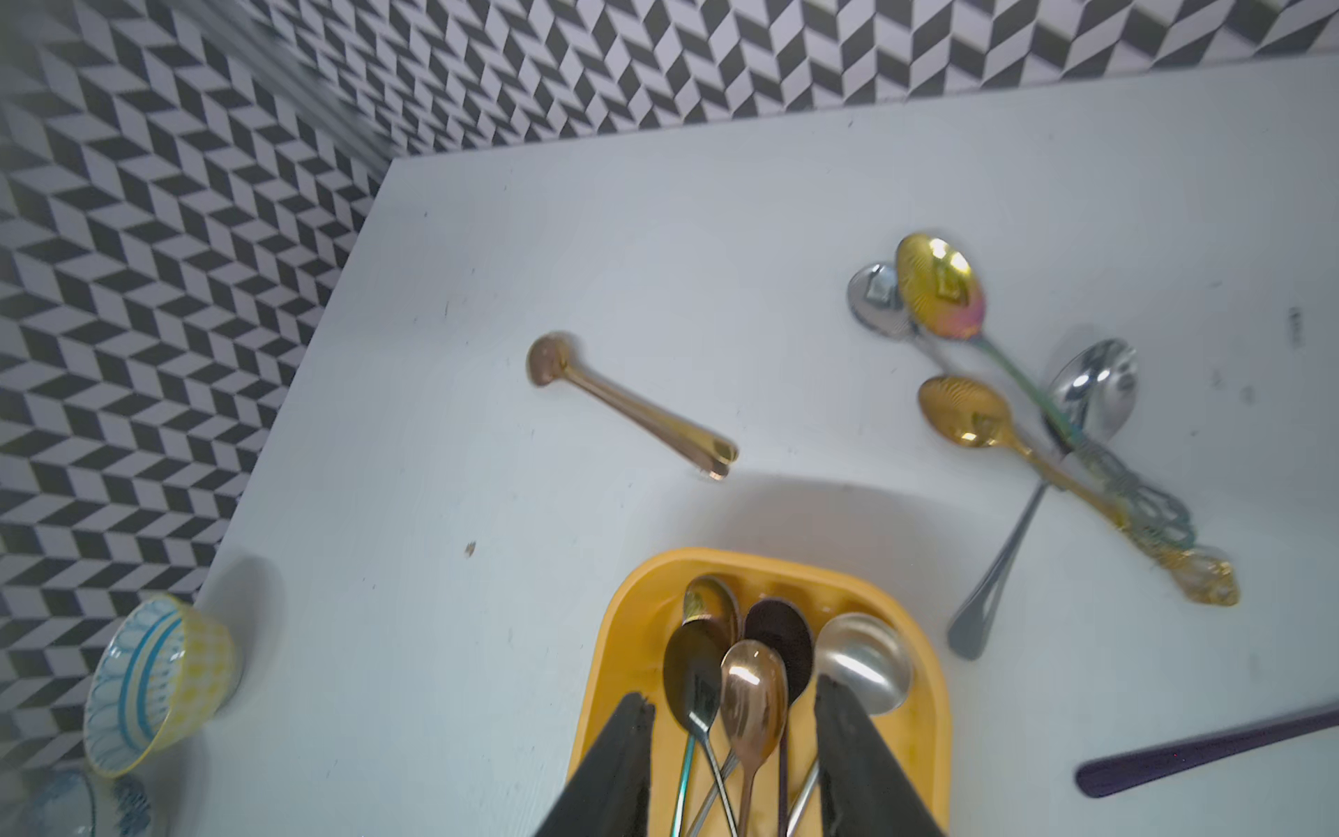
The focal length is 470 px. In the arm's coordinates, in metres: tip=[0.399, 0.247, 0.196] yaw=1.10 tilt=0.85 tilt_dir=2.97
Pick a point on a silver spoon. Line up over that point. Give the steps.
Silver spoon: at (862, 655)
Spot straight below the gripper: (805, 648)
Offset right in the picture ≈ 0.026 m
Offset up in the picture ≈ -0.001 m
Picture right, in the arm's axes = (cos(yaw), sin(yaw)) = (cos(1.10), sin(1.10)) = (0.454, 0.891)
Picture up, in the arm's axes = (-sin(yaw), cos(yaw)) = (-0.891, 0.454)
Move = offset right × picture right + offset up × picture up = 0.026 × (0.454, 0.891) + (-0.001) × (-0.891, 0.454) = (0.013, 0.023) m
New position = tip + move = (0.399, 0.247) + (0.013, 0.023) = (0.412, 0.270) m
Length of the move = √(0.013² + 0.023²) = 0.026 m
Lined up before the move (within 0.02 m)? 0.026 ≥ 0.02, so no
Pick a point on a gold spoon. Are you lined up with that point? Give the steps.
Gold spoon: at (551, 361)
Spot straight below the gripper: (805, 648)
Offset right in the picture ≈ -0.183 m
Offset up in the picture ≈ 0.188 m
Picture right, in the arm's axes = (cos(yaw), sin(yaw)) = (cos(1.10), sin(1.10)) = (0.454, 0.891)
Picture up, in the arm's axes = (-sin(yaw), cos(yaw)) = (-0.891, 0.454)
Move = offset right × picture right + offset up × picture up = -0.183 × (0.454, 0.891) + 0.188 × (-0.891, 0.454) = (-0.251, -0.078) m
New position = tip + move = (0.399, 0.247) + (-0.251, -0.078) = (0.148, 0.169) m
Length of the move = √((-0.251)² + (-0.078)²) = 0.263 m
Lined up (within 0.02 m)? 0.263 ≥ 0.02, so no
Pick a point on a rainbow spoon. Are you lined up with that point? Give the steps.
Rainbow spoon: at (936, 280)
Spot straight below the gripper: (805, 648)
Offset right in the picture ≈ 0.090 m
Offset up in the picture ≈ 0.193 m
Picture right, in the arm's axes = (cos(yaw), sin(yaw)) = (cos(1.10), sin(1.10)) = (0.454, 0.891)
Picture up, in the arm's axes = (-sin(yaw), cos(yaw)) = (-0.891, 0.454)
Move = offset right × picture right + offset up × picture up = 0.090 × (0.454, 0.891) + 0.193 × (-0.891, 0.454) = (-0.131, 0.168) m
New position = tip + move = (0.399, 0.247) + (-0.131, 0.168) = (0.268, 0.415) m
Length of the move = √((-0.131)² + 0.168²) = 0.213 m
Lined up (within 0.02 m)? 0.213 ≥ 0.02, so no
